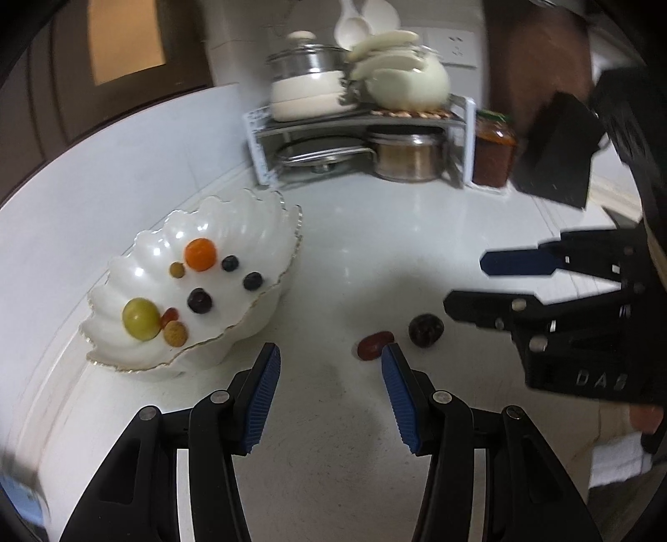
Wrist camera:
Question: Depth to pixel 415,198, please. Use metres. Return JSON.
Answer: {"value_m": 0.385}

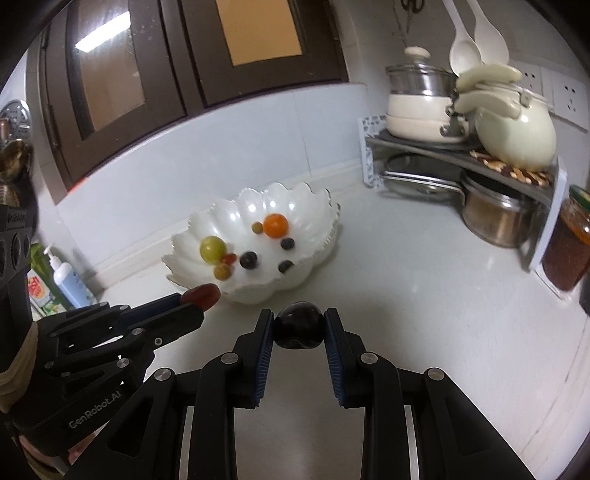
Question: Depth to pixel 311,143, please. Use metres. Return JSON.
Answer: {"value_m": 0.449}

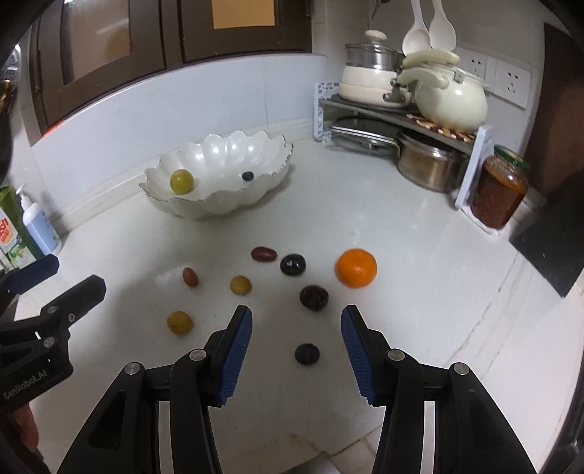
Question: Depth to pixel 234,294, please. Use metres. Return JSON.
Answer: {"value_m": 0.251}

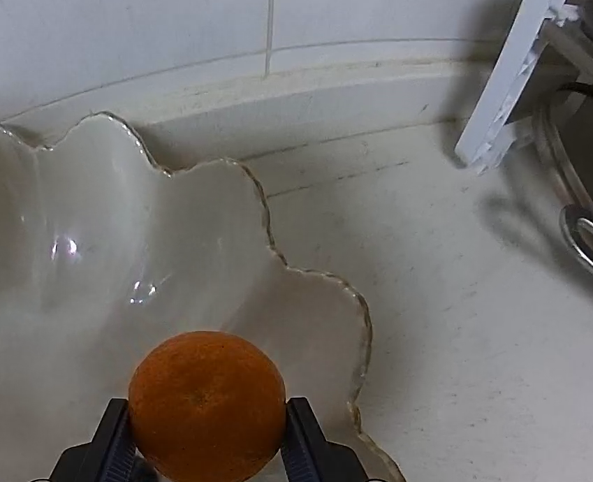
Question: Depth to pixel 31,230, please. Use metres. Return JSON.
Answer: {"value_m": 0.166}

